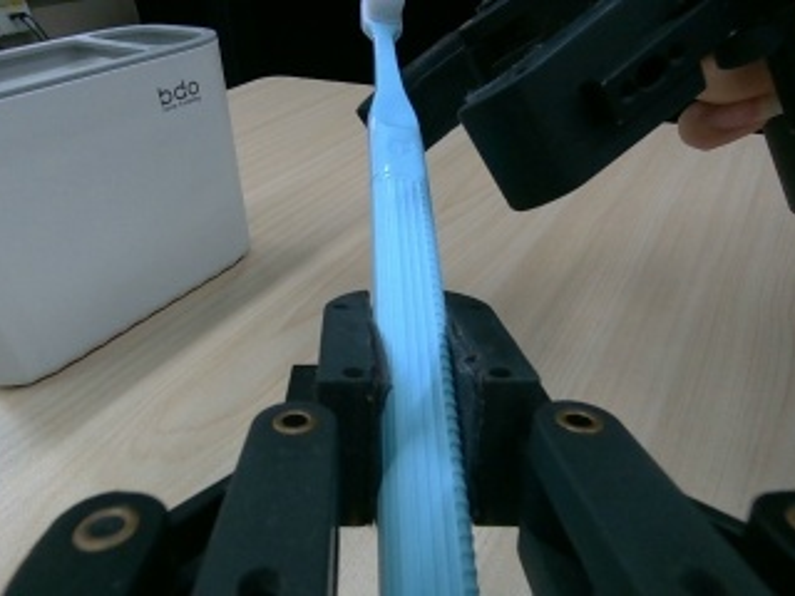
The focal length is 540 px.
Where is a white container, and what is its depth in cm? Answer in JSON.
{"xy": [36, 175], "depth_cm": 19.1}
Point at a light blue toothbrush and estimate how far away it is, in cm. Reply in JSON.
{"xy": [423, 510], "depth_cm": 7.0}
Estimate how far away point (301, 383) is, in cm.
8.8
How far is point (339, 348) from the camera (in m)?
0.082
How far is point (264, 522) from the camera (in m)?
0.052
